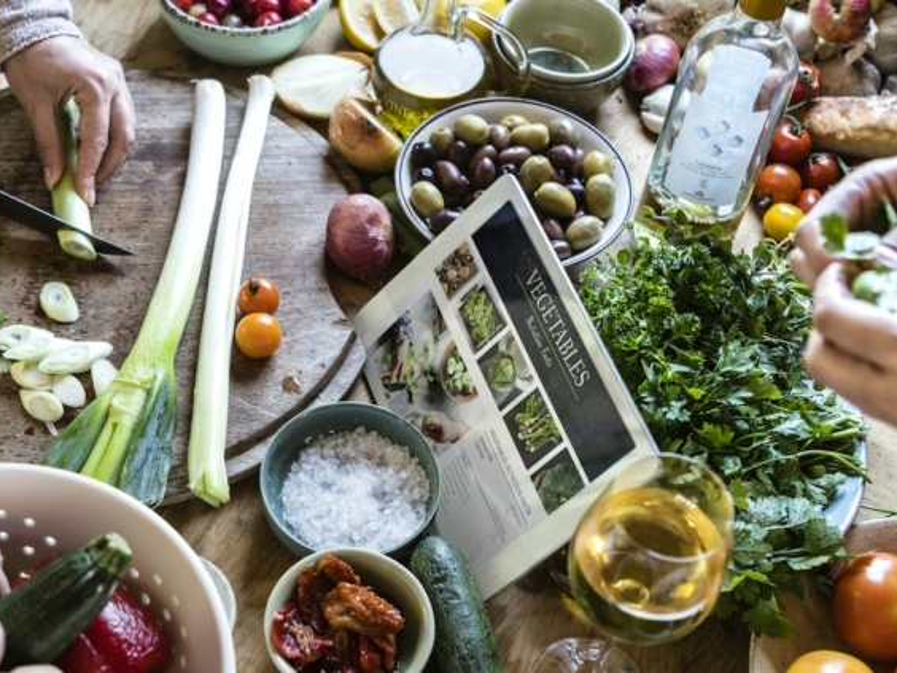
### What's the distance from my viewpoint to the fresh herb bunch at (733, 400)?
0.826m.

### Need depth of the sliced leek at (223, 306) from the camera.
0.946m.

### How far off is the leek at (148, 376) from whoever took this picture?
0.879m.

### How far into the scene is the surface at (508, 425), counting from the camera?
0.814m.

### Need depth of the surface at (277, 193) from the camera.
1.052m.

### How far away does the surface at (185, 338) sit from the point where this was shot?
0.945m.

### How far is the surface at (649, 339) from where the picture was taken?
0.846m.

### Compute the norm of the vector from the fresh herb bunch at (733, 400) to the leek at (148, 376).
0.374m.

